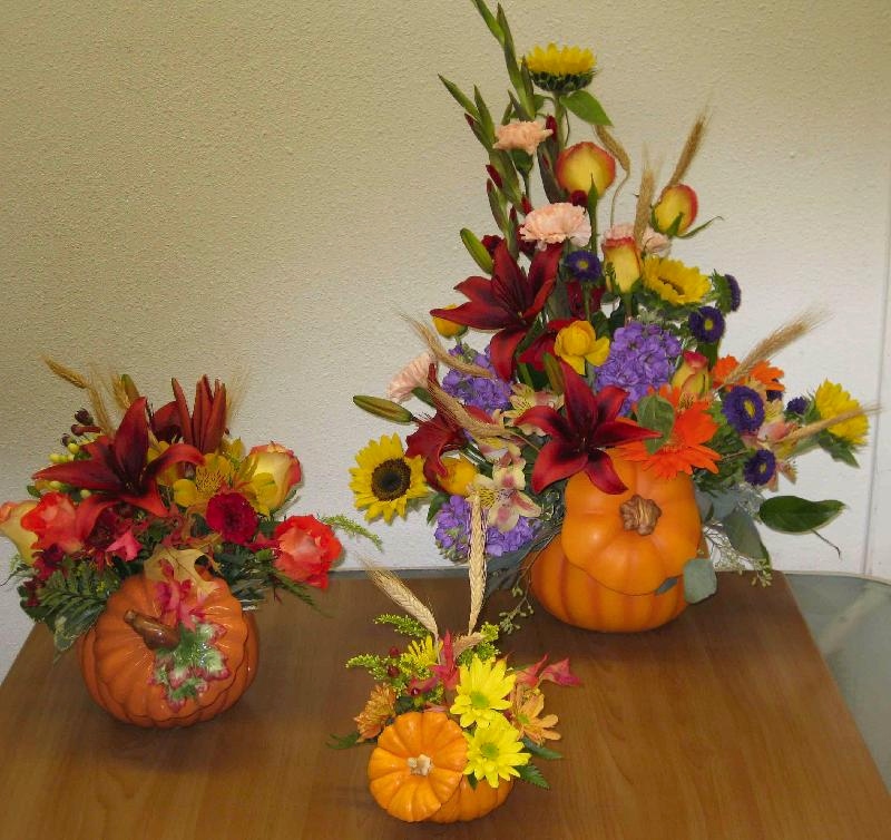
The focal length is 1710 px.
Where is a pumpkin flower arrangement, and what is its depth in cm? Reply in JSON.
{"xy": [452, 710], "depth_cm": 141.9}
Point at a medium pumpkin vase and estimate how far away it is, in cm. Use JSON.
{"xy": [168, 657], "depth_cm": 155.6}
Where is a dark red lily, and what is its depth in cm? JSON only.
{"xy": [123, 464], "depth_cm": 153.7}
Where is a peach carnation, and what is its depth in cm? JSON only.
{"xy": [557, 225], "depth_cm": 163.5}
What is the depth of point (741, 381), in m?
1.711
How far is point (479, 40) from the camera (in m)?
1.886
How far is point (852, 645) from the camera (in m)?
1.814
